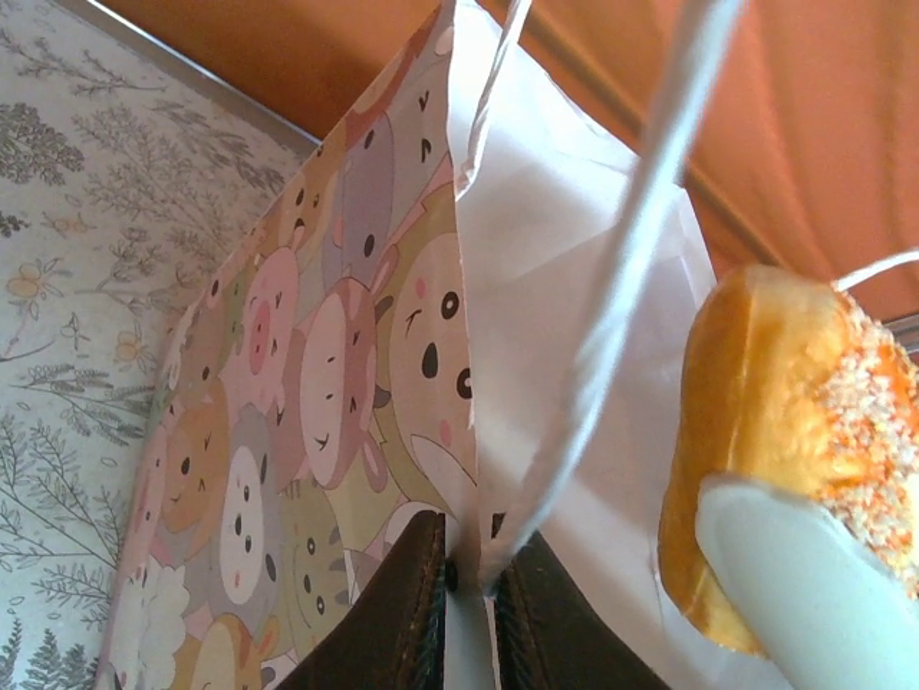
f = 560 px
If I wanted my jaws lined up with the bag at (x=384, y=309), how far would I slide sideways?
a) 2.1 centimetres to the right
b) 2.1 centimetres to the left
b)
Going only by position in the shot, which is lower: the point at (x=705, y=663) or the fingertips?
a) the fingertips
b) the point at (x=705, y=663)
b)
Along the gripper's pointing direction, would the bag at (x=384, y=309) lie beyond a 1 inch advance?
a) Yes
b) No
a)
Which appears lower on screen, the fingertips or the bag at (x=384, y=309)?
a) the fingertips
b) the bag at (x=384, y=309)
a)
